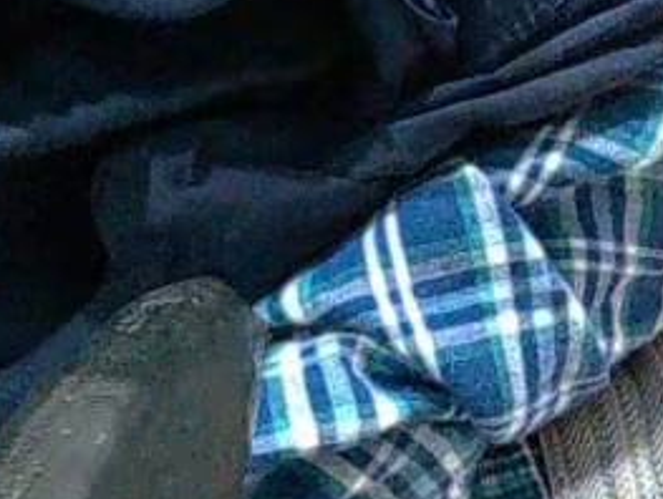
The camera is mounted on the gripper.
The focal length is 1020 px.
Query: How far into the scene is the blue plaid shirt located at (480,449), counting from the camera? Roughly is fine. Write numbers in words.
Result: One hundred fifty millimetres.
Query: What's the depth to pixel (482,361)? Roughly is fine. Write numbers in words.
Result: One hundred thirty-eight millimetres.
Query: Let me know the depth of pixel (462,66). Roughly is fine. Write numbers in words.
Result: One hundred fifty-three millimetres.
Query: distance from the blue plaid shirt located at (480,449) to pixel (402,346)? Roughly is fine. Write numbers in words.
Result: Twenty-four millimetres.
